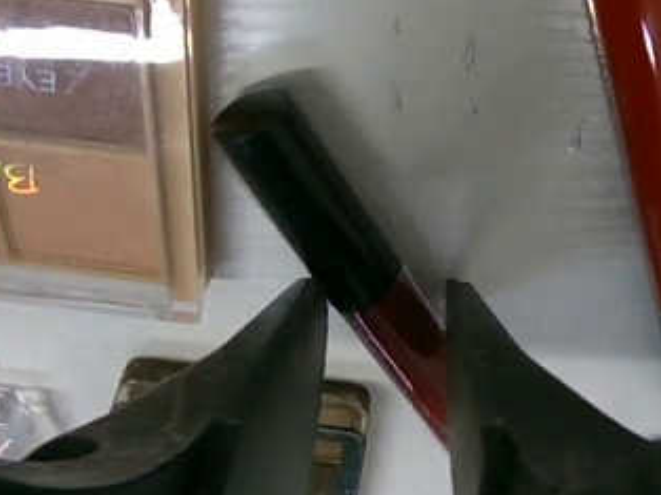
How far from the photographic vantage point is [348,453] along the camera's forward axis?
0.181 meters

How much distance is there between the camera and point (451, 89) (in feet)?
0.398

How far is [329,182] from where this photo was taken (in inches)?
5.04

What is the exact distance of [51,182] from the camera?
0.138 m

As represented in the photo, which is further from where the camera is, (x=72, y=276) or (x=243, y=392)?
(x=72, y=276)

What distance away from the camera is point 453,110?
124 mm

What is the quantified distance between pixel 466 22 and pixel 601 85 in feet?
0.074

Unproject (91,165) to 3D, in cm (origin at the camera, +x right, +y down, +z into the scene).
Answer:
(-3.7, -1.3, 13.4)

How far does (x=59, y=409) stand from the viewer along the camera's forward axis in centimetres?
19.2

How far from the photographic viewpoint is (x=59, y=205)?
141mm

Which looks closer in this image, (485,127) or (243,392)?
(243,392)

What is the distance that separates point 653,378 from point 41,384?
12.9 cm

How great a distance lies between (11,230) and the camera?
0.482 ft

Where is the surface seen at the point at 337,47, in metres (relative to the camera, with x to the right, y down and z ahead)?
(0.001, -0.029, 0.119)

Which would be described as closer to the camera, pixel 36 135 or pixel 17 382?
pixel 36 135

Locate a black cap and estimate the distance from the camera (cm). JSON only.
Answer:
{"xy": [323, 199], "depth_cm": 12.8}

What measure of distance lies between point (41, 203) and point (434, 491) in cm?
11.4

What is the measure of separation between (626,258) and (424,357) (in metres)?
0.040
